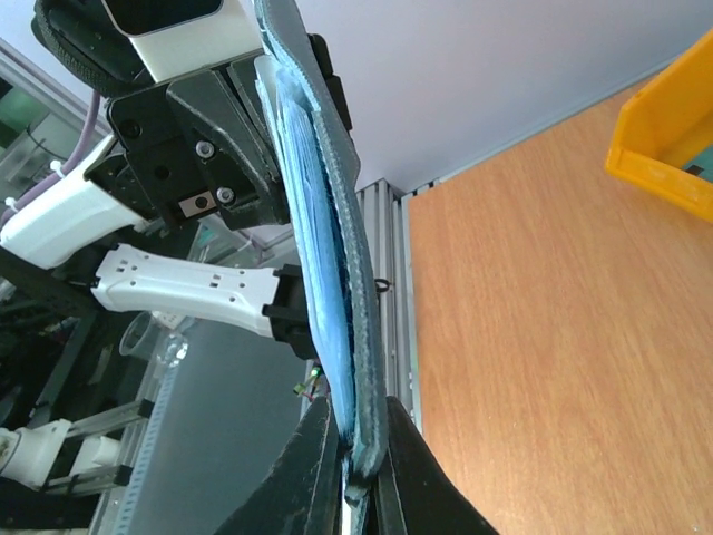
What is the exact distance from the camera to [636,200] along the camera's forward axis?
1.441 ft

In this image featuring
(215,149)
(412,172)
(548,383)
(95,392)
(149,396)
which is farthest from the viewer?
(95,392)

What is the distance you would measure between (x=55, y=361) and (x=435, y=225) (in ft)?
11.614

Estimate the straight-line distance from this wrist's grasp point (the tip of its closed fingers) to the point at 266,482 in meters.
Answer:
0.039

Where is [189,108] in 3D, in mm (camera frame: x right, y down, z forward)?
(-59, -57, 159)

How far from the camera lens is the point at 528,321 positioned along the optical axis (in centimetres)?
44.1

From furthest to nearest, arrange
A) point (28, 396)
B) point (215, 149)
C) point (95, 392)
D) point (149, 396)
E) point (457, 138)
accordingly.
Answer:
point (95, 392) > point (28, 396) > point (149, 396) > point (457, 138) > point (215, 149)

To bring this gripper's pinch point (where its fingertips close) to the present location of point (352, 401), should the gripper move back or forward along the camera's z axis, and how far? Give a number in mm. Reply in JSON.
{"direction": "back", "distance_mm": 17}

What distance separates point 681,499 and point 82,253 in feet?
1.851

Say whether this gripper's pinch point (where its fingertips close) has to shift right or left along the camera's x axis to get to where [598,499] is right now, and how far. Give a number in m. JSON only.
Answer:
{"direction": "right", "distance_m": 0.185}

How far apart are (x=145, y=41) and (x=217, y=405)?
24.01 inches

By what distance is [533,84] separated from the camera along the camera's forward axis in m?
0.598

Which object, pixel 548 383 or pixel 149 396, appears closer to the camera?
pixel 548 383

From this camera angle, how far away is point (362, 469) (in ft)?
0.230

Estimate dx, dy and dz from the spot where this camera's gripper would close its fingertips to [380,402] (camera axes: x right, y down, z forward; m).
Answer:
(0.004, -0.010, -0.019)

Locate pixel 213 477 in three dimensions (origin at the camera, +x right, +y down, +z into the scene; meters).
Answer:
(-0.193, 0.294, 0.599)

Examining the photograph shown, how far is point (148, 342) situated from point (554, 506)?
0.697 meters

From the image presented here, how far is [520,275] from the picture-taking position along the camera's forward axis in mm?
477

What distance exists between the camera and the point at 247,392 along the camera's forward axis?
652mm

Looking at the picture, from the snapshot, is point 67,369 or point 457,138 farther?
point 67,369

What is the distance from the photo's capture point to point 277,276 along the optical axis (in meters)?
0.469

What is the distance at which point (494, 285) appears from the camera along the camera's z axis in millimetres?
491

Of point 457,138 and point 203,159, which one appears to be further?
point 457,138

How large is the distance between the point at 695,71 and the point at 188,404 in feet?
2.615

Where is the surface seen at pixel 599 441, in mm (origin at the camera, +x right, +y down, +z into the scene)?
(197, 142, 346)

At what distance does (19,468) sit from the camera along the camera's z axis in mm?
830

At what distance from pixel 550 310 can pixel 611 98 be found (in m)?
0.297
